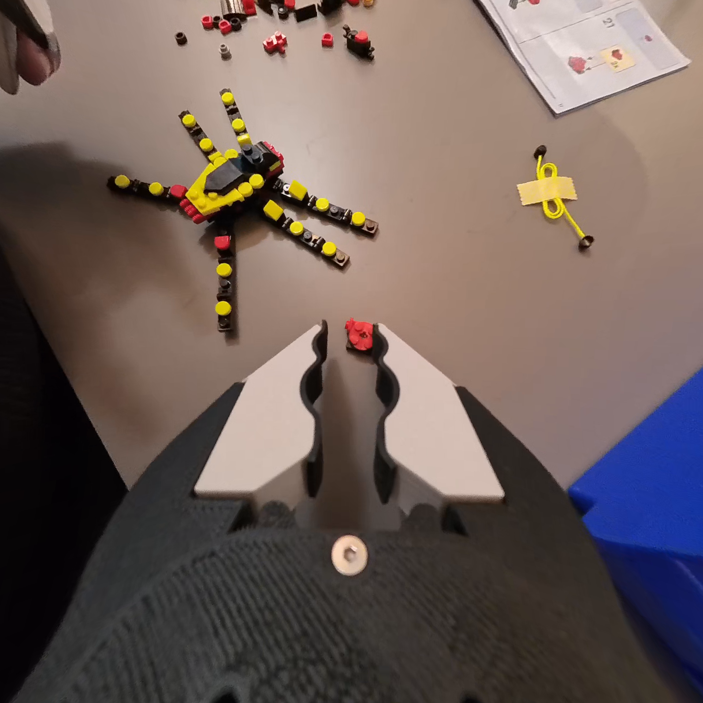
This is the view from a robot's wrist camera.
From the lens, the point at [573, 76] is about 20.2 cm away.
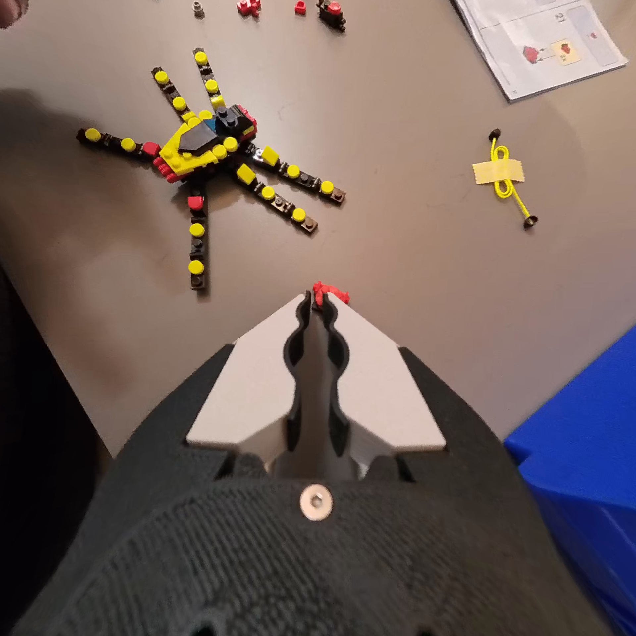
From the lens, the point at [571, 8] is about 20.8 cm away.
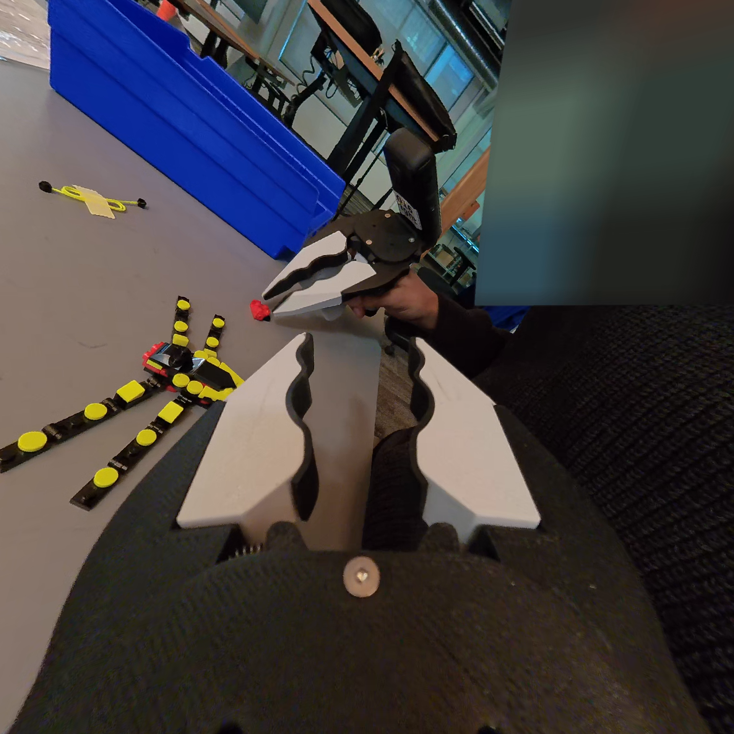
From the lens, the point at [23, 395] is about 13.8 cm away.
